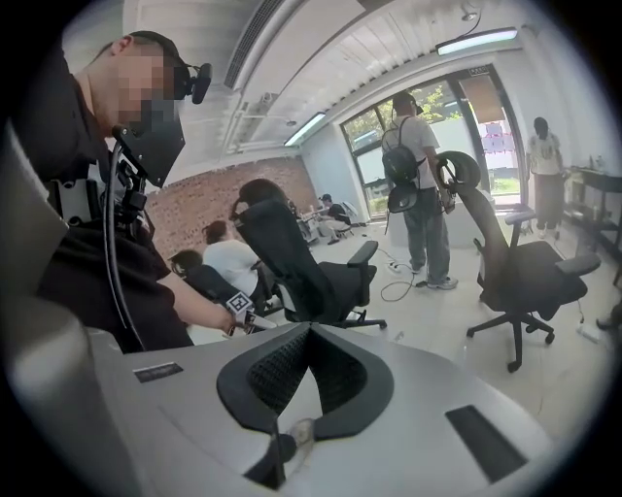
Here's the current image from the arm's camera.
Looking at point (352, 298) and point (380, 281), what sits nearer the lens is point (352, 298).
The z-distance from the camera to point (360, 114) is three hundred sixty-six centimetres.
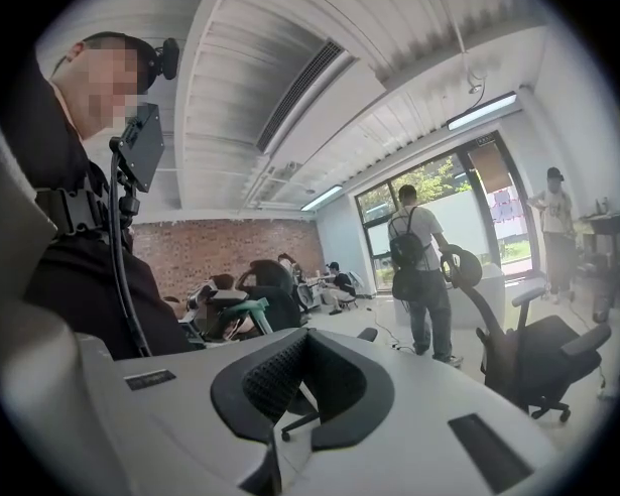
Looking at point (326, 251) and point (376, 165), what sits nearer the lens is point (376, 165).
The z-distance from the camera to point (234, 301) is thirty-seven centimetres.
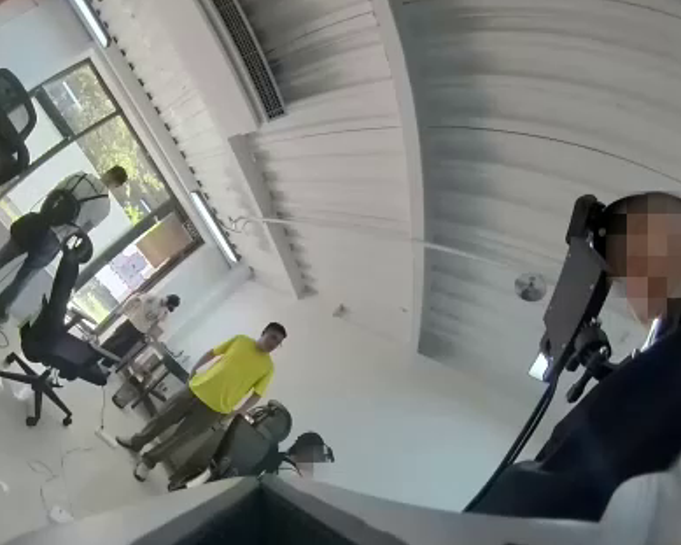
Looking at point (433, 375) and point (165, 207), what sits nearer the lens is point (433, 375).
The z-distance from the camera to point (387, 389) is three hundred ninety-six centimetres.
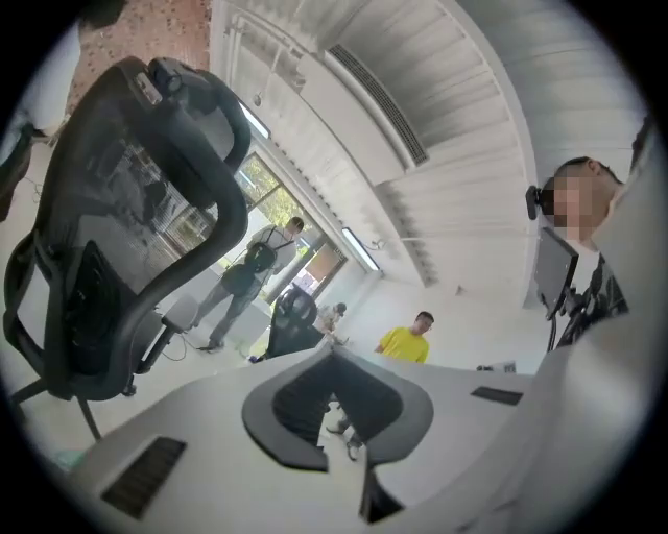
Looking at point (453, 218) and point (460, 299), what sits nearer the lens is point (453, 218).
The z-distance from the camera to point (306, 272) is five hundred fifty-four centimetres.
